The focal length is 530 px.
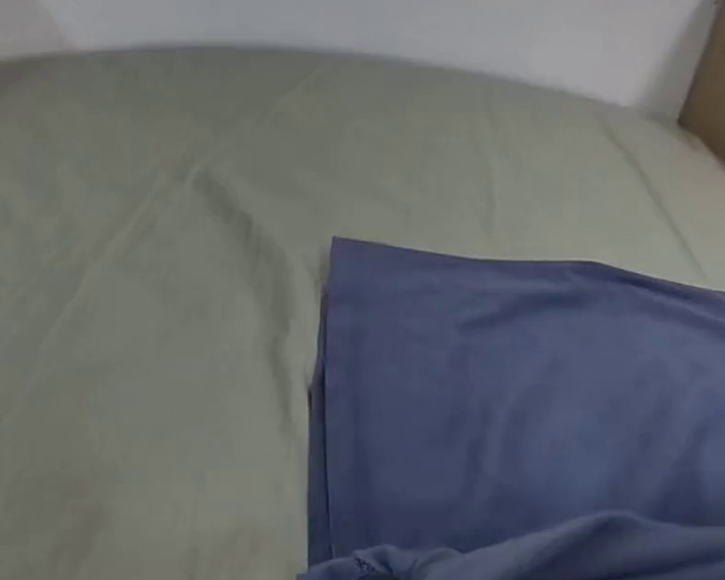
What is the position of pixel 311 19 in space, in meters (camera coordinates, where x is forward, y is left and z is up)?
(0.913, 0.103, 0.506)

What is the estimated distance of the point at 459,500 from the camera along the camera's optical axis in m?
0.225

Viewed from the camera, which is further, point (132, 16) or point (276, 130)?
point (132, 16)

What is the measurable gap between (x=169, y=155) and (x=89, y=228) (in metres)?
0.143

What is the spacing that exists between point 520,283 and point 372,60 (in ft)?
2.334

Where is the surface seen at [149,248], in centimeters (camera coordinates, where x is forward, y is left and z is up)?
(36.7, 15.5, 3.3)

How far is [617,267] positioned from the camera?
392mm

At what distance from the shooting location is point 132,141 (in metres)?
0.521

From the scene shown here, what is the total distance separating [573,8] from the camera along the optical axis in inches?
35.79

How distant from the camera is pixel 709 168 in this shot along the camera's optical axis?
77.7 centimetres

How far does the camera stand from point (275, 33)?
3.028 feet

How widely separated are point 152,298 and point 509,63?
905mm

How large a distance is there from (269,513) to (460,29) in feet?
3.161

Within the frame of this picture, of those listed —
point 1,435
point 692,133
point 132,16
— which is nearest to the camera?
point 1,435

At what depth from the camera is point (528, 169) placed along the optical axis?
571mm

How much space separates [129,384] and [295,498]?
0.371 feet

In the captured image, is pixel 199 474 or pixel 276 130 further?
pixel 276 130

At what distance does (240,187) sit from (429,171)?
189mm

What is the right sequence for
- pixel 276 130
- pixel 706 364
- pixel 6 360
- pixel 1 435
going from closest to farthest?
pixel 1 435, pixel 6 360, pixel 706 364, pixel 276 130

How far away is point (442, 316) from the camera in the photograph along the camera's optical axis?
327mm

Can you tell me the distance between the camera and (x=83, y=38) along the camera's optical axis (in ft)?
2.882

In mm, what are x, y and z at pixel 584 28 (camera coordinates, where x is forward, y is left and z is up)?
(934, -431, 544)

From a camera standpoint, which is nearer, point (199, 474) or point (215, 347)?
point (199, 474)
